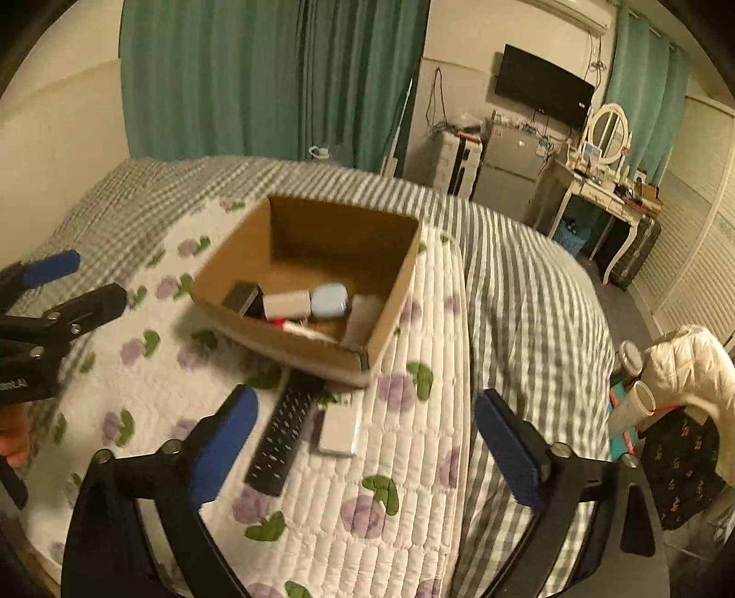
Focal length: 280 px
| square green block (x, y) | Not in frame. |
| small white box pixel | <340, 428> |
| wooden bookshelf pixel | Not visible. |
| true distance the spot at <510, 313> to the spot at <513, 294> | 1.7 inches. |
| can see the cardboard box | Yep. |
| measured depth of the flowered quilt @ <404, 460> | 10.2 inches. |
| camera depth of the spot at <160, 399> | 10.5 inches. |
